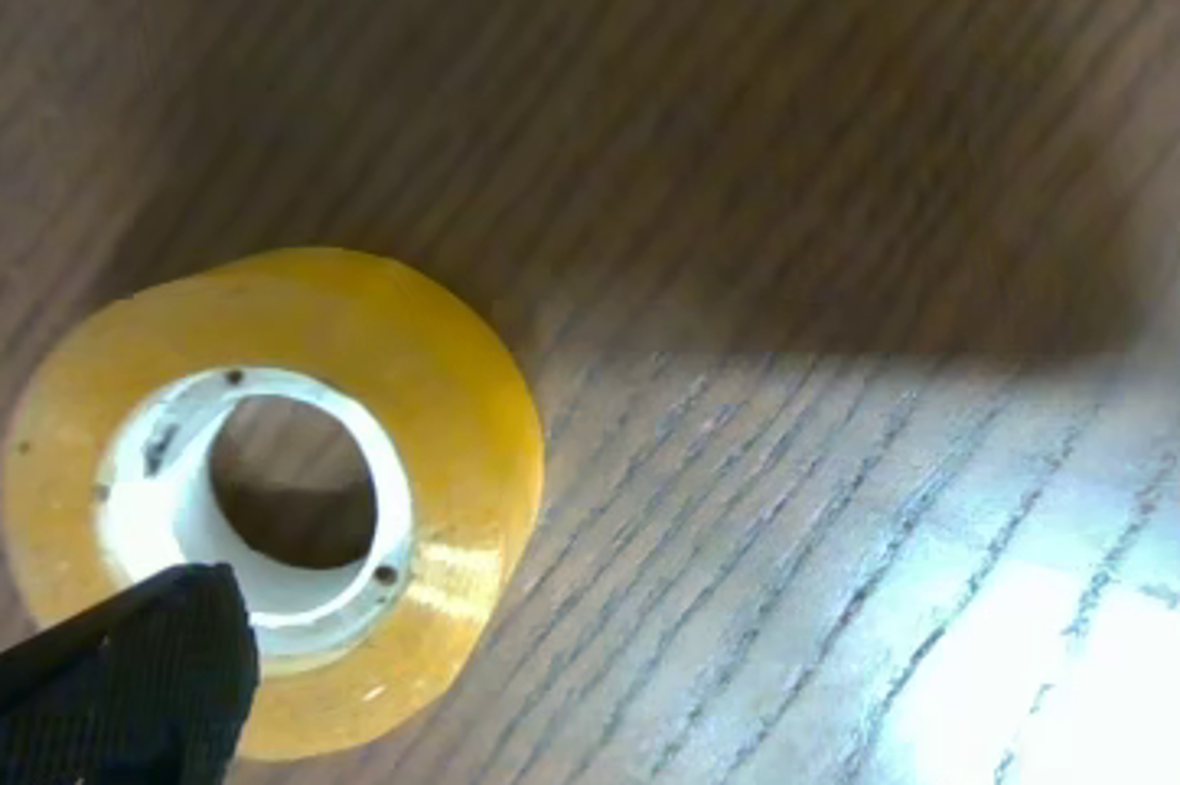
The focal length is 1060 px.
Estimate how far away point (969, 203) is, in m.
0.123
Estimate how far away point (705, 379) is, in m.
0.128
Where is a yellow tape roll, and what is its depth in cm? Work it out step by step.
Pixel: (321, 327)
Edges: (65, 340), (488, 616)
Apparent span = √((488 - 65)² + (616 - 340)²) = 505 px
Actual span ≈ 5.3 cm
Depth = focal length × actual span / apparent span = 1060 × 5.3 / 505 = 11.1 cm
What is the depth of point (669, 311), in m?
0.126
